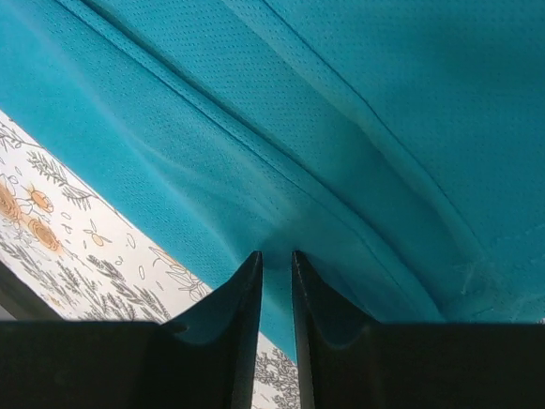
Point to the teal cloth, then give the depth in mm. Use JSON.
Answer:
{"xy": [355, 95], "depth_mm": 102}

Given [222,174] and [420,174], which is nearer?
[420,174]

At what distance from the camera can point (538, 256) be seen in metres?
0.099

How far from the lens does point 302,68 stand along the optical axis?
0.345 feet

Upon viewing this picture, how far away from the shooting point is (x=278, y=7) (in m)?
0.100

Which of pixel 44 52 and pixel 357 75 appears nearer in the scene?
pixel 357 75

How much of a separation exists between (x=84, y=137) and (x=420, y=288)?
146mm

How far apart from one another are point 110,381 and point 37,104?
0.168m

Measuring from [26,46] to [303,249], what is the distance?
136 mm

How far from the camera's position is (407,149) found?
0.337ft

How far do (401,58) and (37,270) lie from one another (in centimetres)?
32.5

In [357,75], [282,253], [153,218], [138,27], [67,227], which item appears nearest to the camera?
[357,75]

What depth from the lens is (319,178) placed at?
120 millimetres

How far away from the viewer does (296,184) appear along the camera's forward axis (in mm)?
122

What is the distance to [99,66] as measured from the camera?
131 millimetres

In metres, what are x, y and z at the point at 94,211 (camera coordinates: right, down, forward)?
(-0.101, 0.004, 0.210)

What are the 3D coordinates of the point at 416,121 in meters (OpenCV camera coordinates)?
(0.039, -0.022, 0.098)

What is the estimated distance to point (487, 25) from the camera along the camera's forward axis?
0.080 meters
